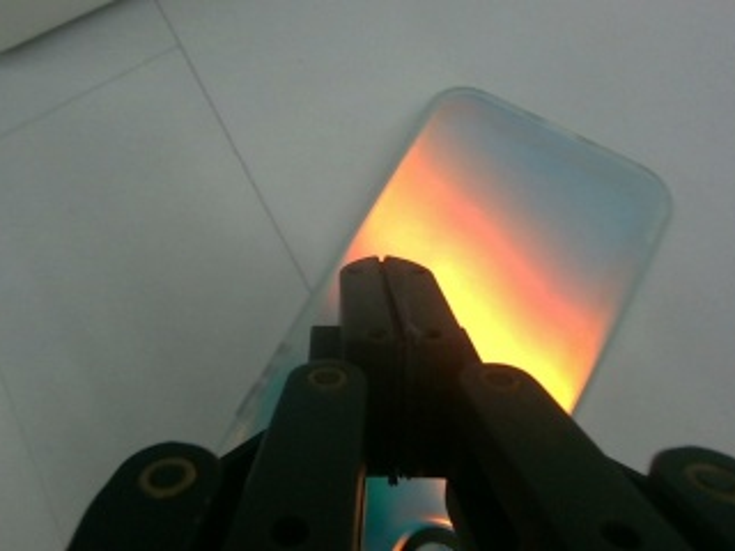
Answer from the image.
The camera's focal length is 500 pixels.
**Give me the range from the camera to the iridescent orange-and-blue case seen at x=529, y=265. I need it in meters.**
Around 0.15 meters

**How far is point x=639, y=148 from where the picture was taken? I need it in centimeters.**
Around 15 centimeters

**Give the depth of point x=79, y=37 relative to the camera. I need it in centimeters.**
Around 16 centimeters

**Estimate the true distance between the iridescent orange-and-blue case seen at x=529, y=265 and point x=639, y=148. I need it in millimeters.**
Around 51 millimeters

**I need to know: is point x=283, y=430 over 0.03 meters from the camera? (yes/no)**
Yes

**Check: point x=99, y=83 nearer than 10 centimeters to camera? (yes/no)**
No

